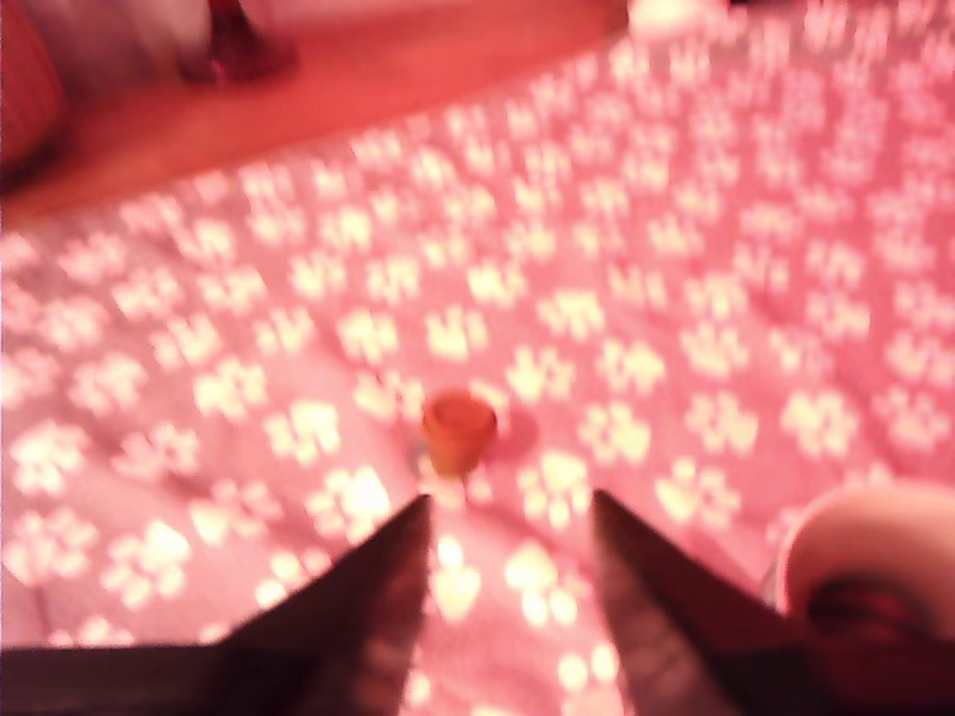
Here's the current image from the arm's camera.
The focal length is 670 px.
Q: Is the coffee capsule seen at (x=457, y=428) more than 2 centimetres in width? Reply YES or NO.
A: YES
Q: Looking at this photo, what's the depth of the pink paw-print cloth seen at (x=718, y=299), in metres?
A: About 0.354 metres
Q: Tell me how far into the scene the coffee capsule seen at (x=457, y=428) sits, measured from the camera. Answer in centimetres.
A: About 25.9 centimetres
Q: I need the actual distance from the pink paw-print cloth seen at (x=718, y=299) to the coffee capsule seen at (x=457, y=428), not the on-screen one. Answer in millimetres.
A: About 174 millimetres
